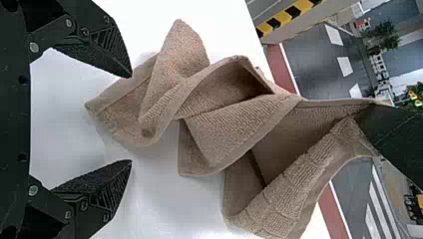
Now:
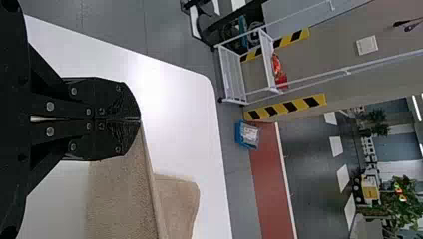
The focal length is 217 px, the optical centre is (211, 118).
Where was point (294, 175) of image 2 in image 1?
[308, 95]
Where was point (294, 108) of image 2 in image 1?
[297, 11]
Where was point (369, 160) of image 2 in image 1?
[381, 78]
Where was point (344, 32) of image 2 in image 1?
out of view
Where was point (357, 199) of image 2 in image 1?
hidden
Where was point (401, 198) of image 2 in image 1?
[417, 103]
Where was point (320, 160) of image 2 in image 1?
[331, 80]
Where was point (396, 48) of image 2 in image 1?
out of view
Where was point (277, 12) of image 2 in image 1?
out of view
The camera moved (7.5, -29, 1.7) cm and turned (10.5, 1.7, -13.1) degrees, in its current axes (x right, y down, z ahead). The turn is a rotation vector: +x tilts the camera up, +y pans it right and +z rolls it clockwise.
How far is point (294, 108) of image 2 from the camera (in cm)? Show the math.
Match in image 1: (297, 11)
Lens distortion: small
Corrected for the turn = (297, 11) rotated by (-10.5, -1.7, 13.1) degrees = (301, 77)
Parallax in y = 77 - 108 = -31 px
Pixels from centre = 77 - 118 = -41 px
Depth = (focal length * move down - pixels from centre * move ahead) / parallax = (217 * (-29) - (-41) * 1.7) / (-31) = (-6293 - (-69.7)) / (-31) = -6223.3 / (-31) = 200.8 cm
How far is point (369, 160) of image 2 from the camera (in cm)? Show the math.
Match in image 1: (381, 78)
Lens distortion: small
Corrected for the turn = (381, 78) rotated by (-10.5, -1.7, 13.1) degrees = (371, 156)
Parallax in y = 156 - 160 = -4 px, too small to triangulate
Depth by eye: about 1172.5 cm
